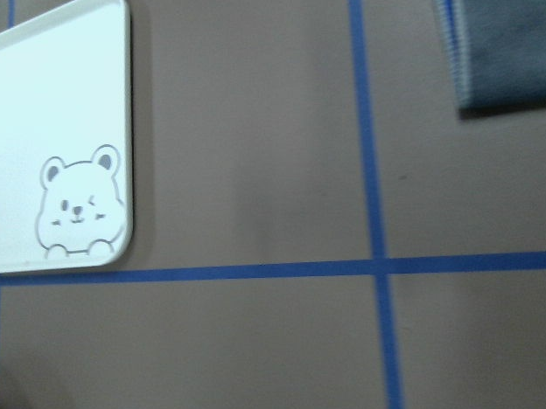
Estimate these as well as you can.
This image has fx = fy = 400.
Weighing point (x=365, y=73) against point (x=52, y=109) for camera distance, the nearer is point (x=365, y=73).
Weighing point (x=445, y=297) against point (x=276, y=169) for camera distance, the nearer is point (x=445, y=297).
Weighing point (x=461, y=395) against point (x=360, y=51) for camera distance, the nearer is point (x=461, y=395).
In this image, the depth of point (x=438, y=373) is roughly 24.3 cm.
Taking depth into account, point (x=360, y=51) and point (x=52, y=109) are 31.9 cm apart.
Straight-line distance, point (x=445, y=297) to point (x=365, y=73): 15.9 cm.
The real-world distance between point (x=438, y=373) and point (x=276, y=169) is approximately 17.3 cm.
